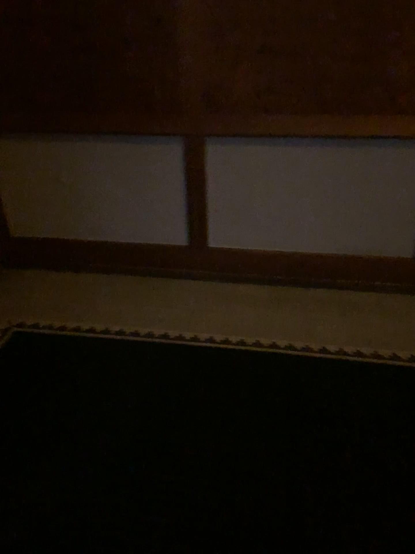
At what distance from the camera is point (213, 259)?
2.78 meters

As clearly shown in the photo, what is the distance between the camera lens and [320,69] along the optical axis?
2154 millimetres

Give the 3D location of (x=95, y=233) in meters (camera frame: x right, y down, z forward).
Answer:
(-0.69, -0.23, 2.86)

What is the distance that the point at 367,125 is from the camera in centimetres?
223

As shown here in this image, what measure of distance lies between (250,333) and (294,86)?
1225mm

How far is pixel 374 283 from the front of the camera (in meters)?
2.65

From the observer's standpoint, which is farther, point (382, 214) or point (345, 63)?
point (382, 214)

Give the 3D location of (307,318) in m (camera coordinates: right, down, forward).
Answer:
(0.54, 0.25, 2.46)

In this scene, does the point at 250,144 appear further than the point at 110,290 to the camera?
No

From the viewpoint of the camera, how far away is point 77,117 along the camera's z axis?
248cm

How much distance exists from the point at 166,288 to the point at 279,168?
952mm

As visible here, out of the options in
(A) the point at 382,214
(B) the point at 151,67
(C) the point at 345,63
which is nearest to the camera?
(C) the point at 345,63

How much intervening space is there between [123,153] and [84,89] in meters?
0.38

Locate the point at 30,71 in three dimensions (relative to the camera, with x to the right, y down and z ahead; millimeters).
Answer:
(-918, -1038, 2406)

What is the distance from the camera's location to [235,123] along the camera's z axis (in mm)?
2354

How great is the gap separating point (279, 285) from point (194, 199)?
71cm

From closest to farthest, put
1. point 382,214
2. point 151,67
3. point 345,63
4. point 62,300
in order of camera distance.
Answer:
point 345,63 < point 151,67 < point 382,214 < point 62,300

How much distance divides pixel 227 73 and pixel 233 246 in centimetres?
95

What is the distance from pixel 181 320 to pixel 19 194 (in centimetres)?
129

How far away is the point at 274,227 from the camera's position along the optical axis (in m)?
2.62

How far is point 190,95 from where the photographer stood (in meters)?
2.32

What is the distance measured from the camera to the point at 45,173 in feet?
8.92
